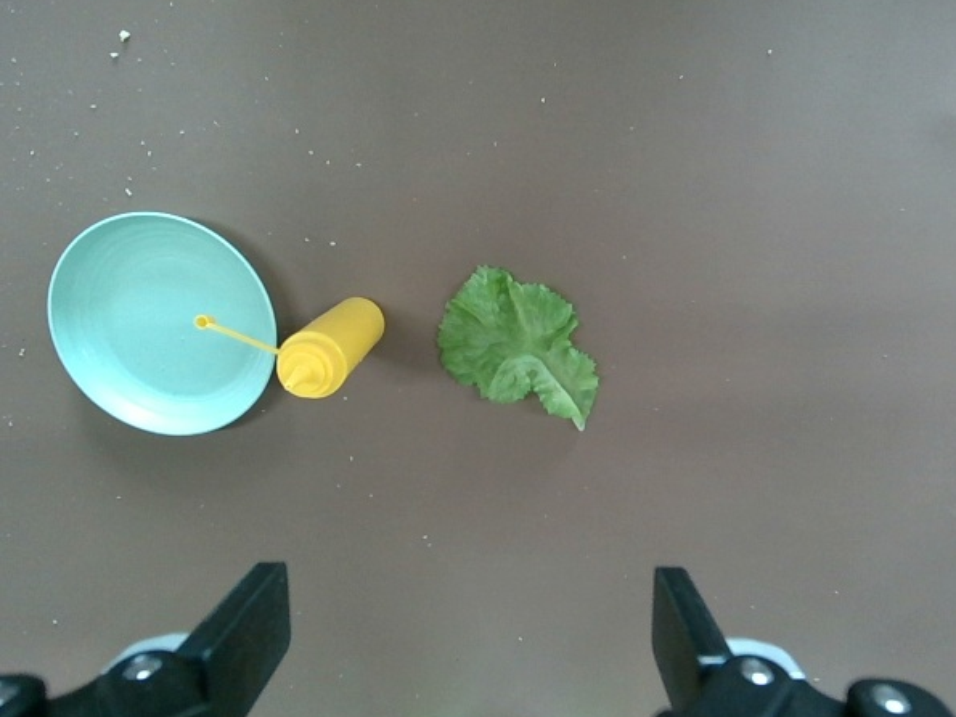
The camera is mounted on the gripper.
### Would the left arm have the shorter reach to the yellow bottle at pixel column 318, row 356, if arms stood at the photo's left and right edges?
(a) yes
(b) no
a

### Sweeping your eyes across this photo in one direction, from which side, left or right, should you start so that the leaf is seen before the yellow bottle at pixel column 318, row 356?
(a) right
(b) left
a

